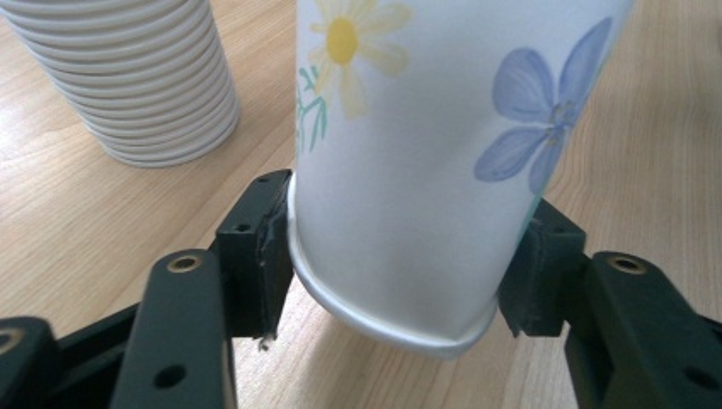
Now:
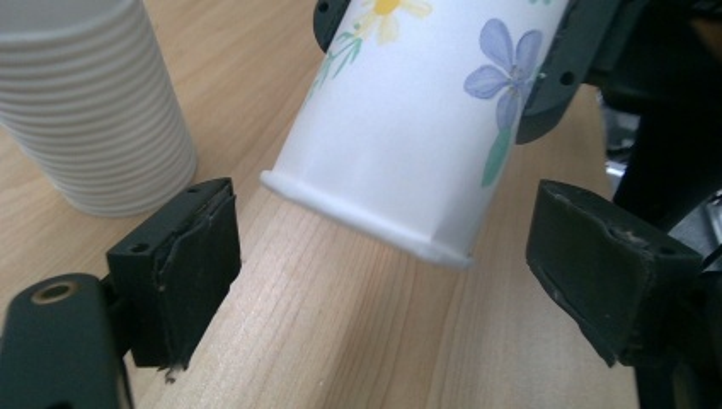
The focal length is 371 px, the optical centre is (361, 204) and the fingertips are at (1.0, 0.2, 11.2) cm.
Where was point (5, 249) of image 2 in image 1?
[38, 191]
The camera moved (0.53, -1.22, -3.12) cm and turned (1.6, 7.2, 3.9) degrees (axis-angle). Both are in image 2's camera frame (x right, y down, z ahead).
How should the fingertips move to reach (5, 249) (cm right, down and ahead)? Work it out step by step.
Same point in image 1: (38, 191)
Lens distortion: small
Corrected for the turn = (38, 191) rotated by (-1.6, -7.2, -3.9) degrees = (-54, 227)
Shift in x = -54 - 5 = -59 px
Pixels from centre = -54 - 361 = -415 px
Depth = (focal length * move right - pixels from centre * move ahead) / shift = (371 * 0.53 - (-415) * (-3.12)) / (-59) = (196.63 - 1294.8) / (-59) = -1098.17 / (-59) = 18.6 cm
Right of the camera ≈ -18.0 cm
Down from the camera ≈ 2.3 cm
From the fingertips = (right, down, depth) - fingertips = (-18.0, 2.3, 18.6) - (1.0, 0.2, 11.2) = (-19.0, 2.1, 7.4) cm
Is that point where the fingertips would close? no
